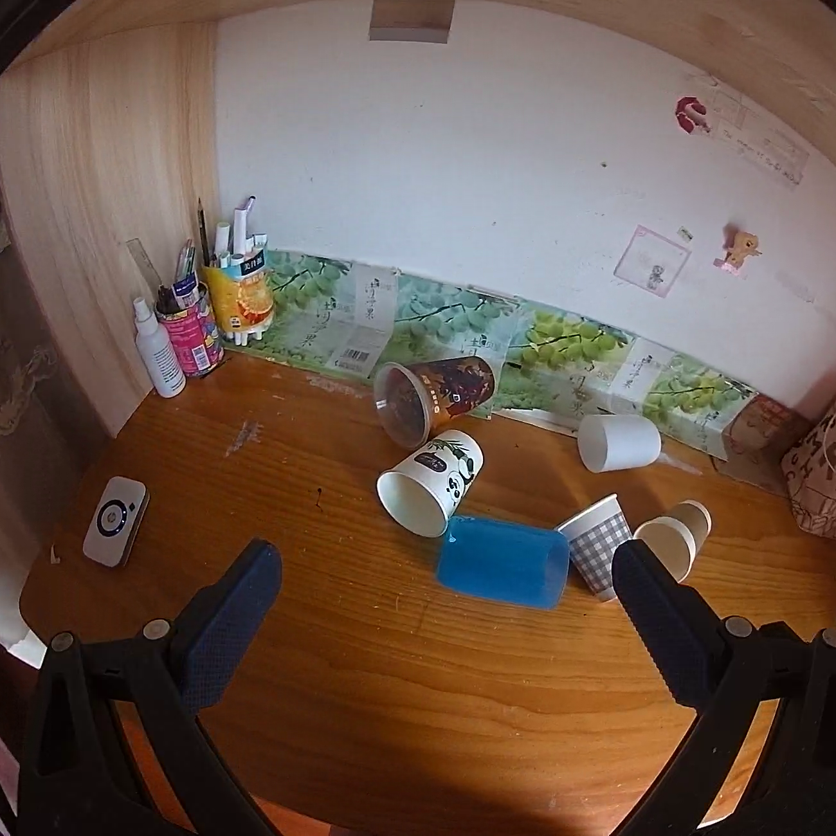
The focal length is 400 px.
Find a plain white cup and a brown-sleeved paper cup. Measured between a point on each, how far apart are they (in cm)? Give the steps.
Plain white cup: pixel (611, 442), depth: about 39.3 cm
Brown-sleeved paper cup: pixel (418, 399), depth: about 37.2 cm
Offset across the image: about 20.6 cm
Depth offset = 39.3 - 37.2 = 2.1 cm
Distance = sqrt(offset across the image^2 + depth offset^2) = sqrt(20.6^2 + 2.1^2) = 20.7 cm
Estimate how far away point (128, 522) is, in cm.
28.5
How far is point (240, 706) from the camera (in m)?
0.228
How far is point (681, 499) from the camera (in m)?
0.425
